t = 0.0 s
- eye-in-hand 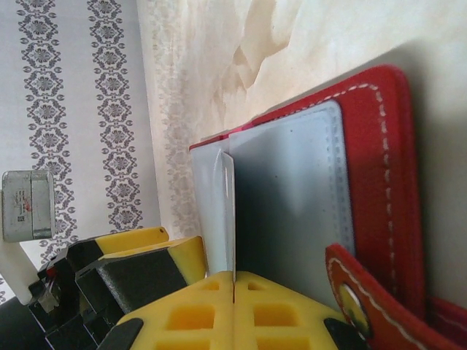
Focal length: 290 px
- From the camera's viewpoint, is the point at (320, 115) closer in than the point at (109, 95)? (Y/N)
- Y
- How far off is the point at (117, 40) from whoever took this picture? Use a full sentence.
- From the lens, the point at (117, 40) is about 64.5 cm away.
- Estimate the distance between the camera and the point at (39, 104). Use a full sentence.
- From the viewpoint of this photo, the point at (39, 104) is 58.7 cm away.
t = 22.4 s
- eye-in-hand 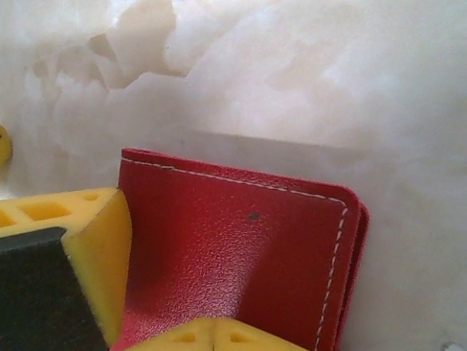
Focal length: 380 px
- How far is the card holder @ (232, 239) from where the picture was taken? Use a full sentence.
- The card holder @ (232, 239) lies at roughly 9.8 cm from the camera.
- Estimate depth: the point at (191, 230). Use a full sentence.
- The estimated depth of the point at (191, 230) from the camera is 10.4 cm.
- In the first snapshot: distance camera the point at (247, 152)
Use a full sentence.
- The camera sees the point at (247, 152) at a depth of 10.7 cm.
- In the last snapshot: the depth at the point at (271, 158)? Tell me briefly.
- The point at (271, 158) is at a depth of 10.6 cm.
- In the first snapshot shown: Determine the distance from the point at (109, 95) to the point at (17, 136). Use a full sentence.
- Measured in 3D, the distance from the point at (109, 95) to the point at (17, 136) is 19.7 cm.
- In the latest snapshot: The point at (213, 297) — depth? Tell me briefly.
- The point at (213, 297) is at a depth of 10.1 cm.
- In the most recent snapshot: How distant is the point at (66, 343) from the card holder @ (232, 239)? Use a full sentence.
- The card holder @ (232, 239) and the point at (66, 343) sit about 4.6 cm from each other.
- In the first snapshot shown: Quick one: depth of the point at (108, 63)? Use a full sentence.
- The camera sees the point at (108, 63) at a depth of 63.5 cm.
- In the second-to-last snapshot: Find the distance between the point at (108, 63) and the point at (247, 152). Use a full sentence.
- A straight line from the point at (108, 63) to the point at (247, 152) would be 64.8 cm long.
